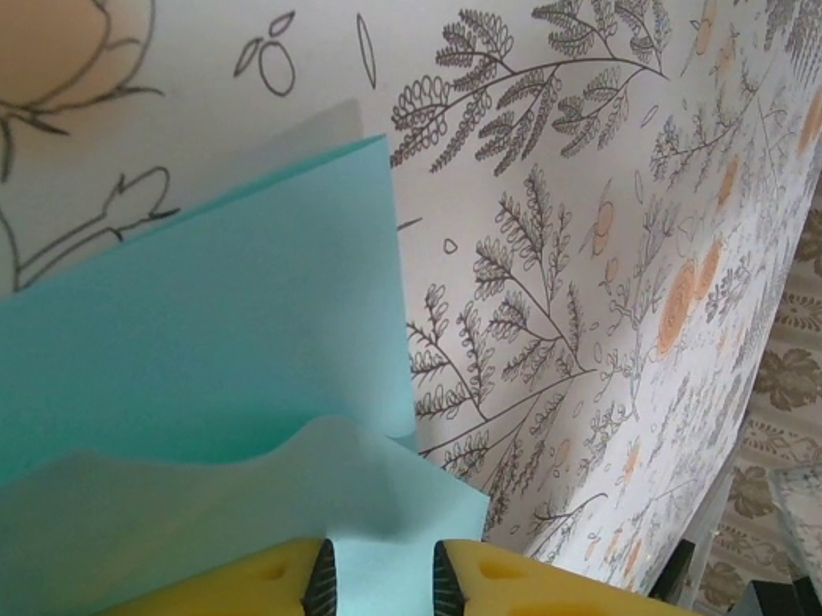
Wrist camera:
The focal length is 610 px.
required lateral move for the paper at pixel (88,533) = left
